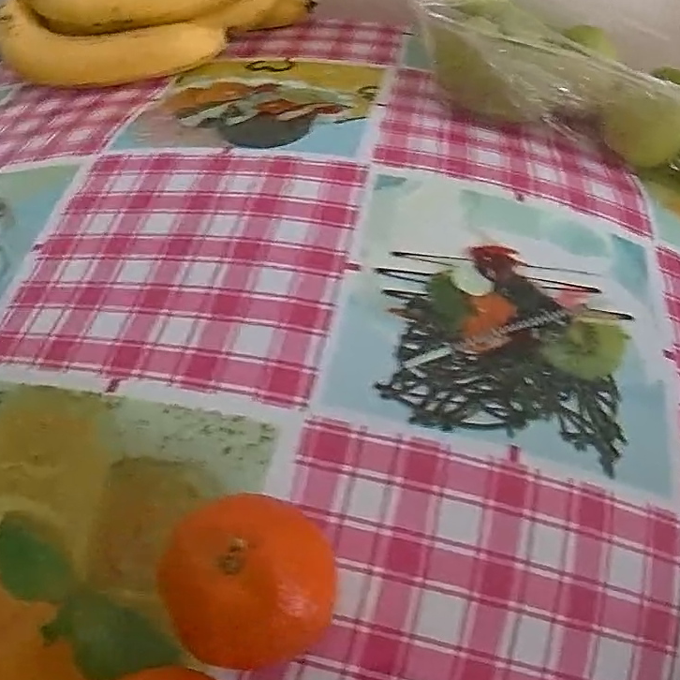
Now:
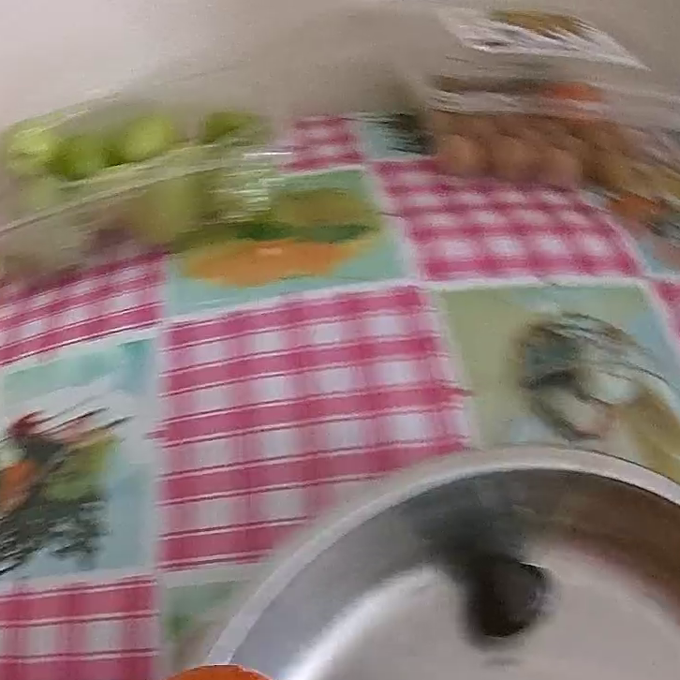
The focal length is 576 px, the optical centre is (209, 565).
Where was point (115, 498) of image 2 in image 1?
[628, 403]
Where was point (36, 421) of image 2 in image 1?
[513, 260]
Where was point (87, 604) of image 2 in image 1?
[605, 519]
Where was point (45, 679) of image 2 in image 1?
[542, 602]
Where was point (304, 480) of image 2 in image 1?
out of view
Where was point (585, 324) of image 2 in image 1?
out of view
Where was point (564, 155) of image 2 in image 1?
out of view
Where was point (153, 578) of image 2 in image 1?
out of view
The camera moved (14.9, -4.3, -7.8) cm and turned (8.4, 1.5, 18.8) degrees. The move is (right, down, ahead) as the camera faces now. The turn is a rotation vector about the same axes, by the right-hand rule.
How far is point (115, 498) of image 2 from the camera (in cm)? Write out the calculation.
In image 1: (628, 403)
Lens distortion: too large to triangulate
Depth ≈ 23.1 cm
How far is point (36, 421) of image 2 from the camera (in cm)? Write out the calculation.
In image 1: (513, 260)
Lens distortion: too large to triangulate
Depth ≈ 25.8 cm
